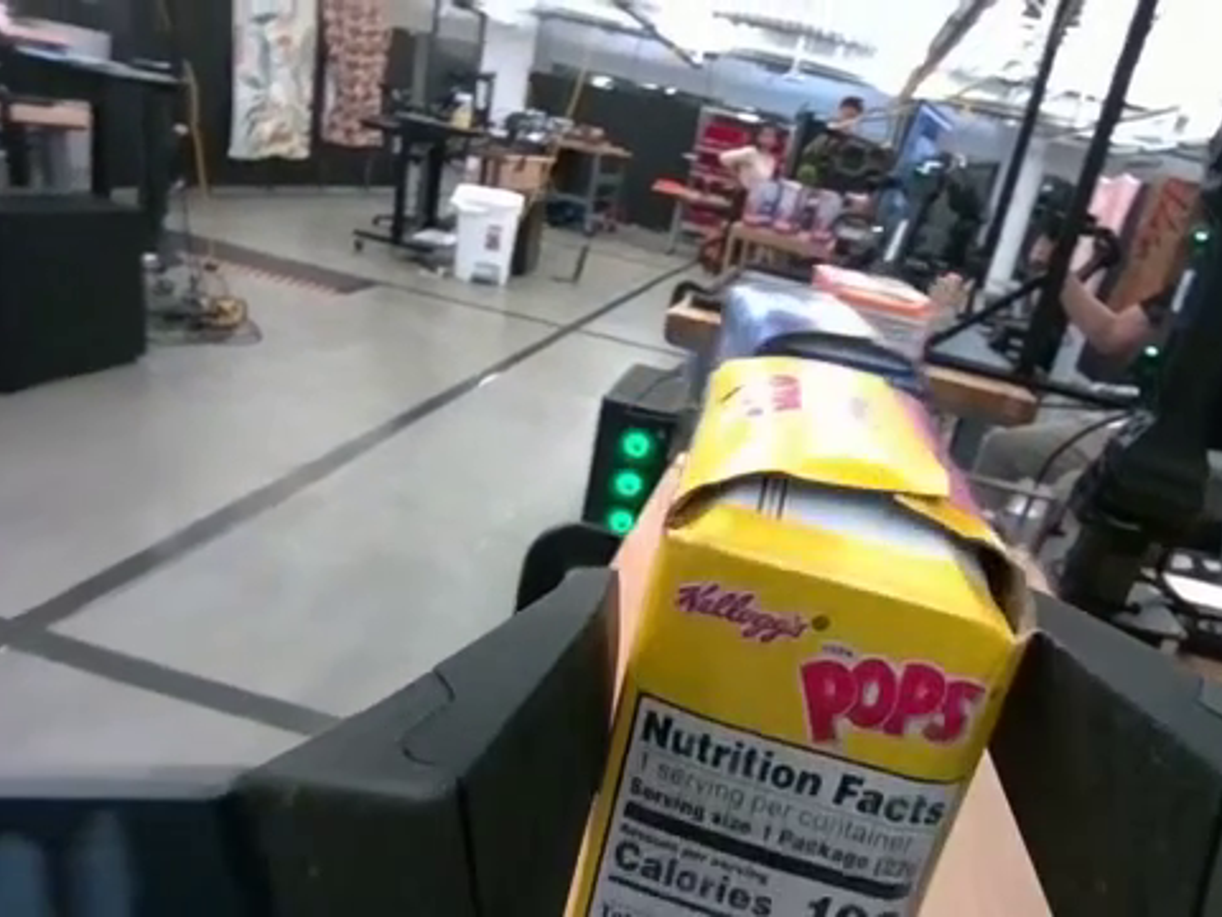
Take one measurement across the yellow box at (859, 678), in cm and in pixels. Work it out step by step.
Physical size ~ 3.7 cm
Endpoints: (643, 625), (996, 712)
Size in pixels = sqrt((996 - 643)**2 + (712 - 625)**2) = 364 px
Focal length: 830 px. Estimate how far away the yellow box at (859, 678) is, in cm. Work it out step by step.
Distance = focal length * physical size / size in pixels = 830 * 3.7 / 364 = 8.4 cm
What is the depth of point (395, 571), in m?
2.116
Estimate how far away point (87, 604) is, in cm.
173.3
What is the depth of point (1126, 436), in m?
0.667
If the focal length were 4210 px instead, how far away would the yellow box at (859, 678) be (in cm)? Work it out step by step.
Distance = focal length * physical size / size in pixels = 4210 * 3.7 / 364 = 42.8 cm
